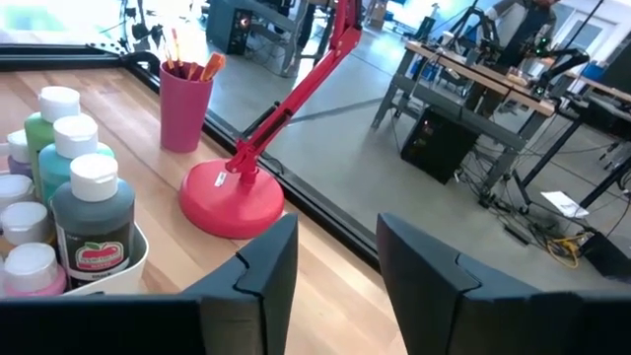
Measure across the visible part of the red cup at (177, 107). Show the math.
Real size ≈ 6.6 cm
Opposite edges: (161, 107), (206, 107)
Apparent size = 206 − 161 = 45 px
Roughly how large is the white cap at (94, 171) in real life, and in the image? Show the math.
Real size ≈ 3.3 cm
Opposite edges: (94, 153), (94, 201)
Apparent size = 201 − 153 = 48 px
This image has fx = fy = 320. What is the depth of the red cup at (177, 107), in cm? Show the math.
Distance from the camera = focal length × real size ÷ apparent size = 320 × 6.6 ÷ 45 = 46.9 cm
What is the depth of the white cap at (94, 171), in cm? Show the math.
Distance from the camera = focal length × real size ÷ apparent size = 320 × 3.3 ÷ 48 = 22.0 cm
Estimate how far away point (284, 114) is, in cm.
43.7
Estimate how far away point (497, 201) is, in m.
2.624
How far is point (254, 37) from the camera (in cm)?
354.2
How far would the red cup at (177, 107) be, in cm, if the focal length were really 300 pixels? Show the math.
Distance from the camera = focal length × real size ÷ apparent size = 300 × 6.6 ÷ 45 = 44.0 cm
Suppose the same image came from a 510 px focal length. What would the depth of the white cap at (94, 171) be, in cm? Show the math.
Distance from the camera = focal length × real size ÷ apparent size = 510 × 3.3 ÷ 48 = 35.1 cm
